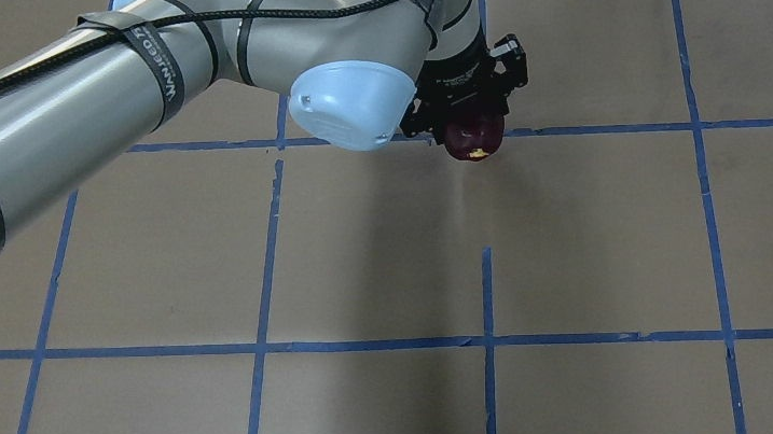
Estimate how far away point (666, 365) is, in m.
0.767
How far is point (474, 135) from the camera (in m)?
0.770
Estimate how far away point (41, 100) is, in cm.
39.2
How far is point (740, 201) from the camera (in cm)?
83.4
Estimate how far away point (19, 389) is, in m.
0.795
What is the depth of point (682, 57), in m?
0.910
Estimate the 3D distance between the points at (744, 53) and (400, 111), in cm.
54.9
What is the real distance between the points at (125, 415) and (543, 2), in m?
0.665
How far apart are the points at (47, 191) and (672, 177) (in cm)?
64.1
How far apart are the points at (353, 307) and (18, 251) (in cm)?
39.8
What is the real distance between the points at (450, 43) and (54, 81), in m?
0.307
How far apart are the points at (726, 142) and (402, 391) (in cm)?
45.3
